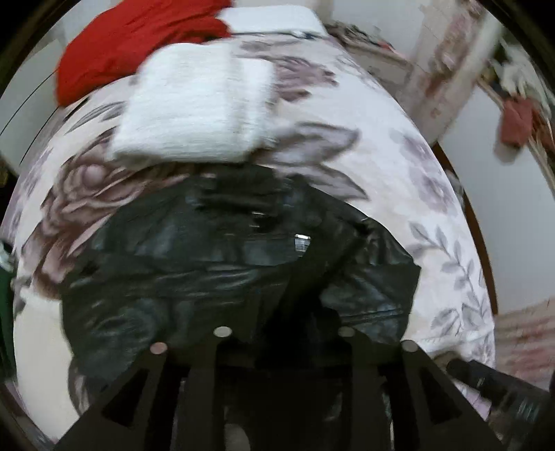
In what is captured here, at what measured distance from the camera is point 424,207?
13.70 inches

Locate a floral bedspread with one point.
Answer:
[398,180]

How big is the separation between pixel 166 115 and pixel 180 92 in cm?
4.9

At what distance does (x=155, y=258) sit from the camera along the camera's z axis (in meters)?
0.232

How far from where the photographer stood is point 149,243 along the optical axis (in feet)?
0.782

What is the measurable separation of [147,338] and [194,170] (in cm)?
24.1

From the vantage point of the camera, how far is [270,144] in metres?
0.327

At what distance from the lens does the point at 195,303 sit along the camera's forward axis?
221mm

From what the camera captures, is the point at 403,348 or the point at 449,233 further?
the point at 449,233

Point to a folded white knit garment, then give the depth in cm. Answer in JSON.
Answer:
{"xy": [197, 107], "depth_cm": 25.2}

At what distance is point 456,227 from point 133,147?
621 millimetres

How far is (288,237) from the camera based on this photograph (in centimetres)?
26.3

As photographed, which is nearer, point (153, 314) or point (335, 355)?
point (335, 355)

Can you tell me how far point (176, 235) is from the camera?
250 millimetres

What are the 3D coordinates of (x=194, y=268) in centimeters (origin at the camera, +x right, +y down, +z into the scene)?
(-10.0, 4.1, 23.7)

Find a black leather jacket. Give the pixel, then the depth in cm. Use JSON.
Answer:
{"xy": [207, 263], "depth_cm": 24.2}

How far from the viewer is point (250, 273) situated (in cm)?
24.4

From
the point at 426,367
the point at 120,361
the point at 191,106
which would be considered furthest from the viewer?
the point at 191,106

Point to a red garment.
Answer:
(131, 37)

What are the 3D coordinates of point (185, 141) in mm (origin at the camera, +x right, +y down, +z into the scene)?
(-129, -129, 252)
